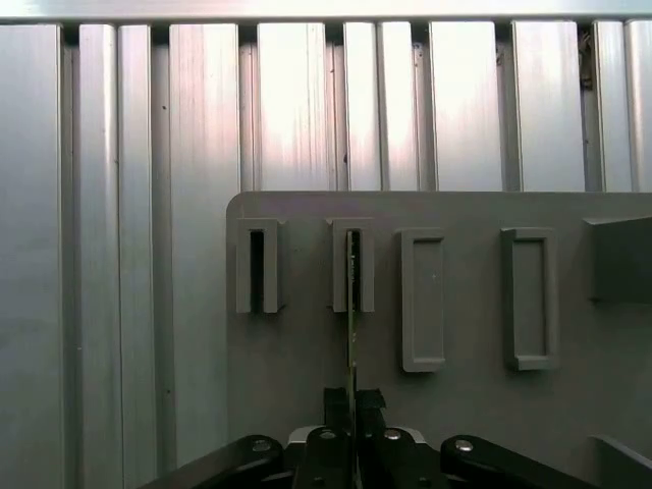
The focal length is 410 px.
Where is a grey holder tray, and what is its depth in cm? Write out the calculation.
Pixel: (505, 321)
Edge pixels: (439, 193), (439, 443)
Apparent size = 443 − 193 = 250 px
Real size ≈ 10.8 cm
Depth = focal length × real size ÷ apparent size = 410 × 10.8 ÷ 250 = 17.7 cm
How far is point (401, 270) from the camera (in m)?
0.164
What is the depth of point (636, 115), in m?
0.189
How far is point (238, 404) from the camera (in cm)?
17.1
